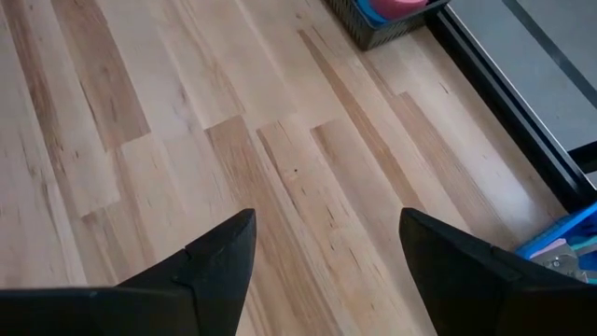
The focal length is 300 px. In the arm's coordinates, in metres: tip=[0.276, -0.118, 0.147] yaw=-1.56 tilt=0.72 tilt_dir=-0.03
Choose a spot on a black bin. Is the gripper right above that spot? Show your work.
Black bin: at (369, 36)
Where the gripper would land: (309, 254)
Gap right in the image ≈ 0.058 m
Gap up in the image ≈ 0.205 m
Image right, in the arm's axes = (cos(yaw), sin(yaw)) = (cos(-1.56), sin(-1.56)) = (0.011, -1.000)
Image up, in the arm's axes = (-sin(yaw), cos(yaw)) = (1.000, 0.011)
Move = gap right × image right + gap up × image up = 0.058 × (0.011, -1.000) + 0.205 × (1.000, 0.011) = (0.206, -0.056) m
Target = tip + move = (0.276, -0.118) + (0.206, -0.056) = (0.482, -0.174) m
Distance to move = √(0.206² + (-0.056)²) = 0.213 m
Lined up (within 0.02 m)? 0.213 ≥ 0.02, so no
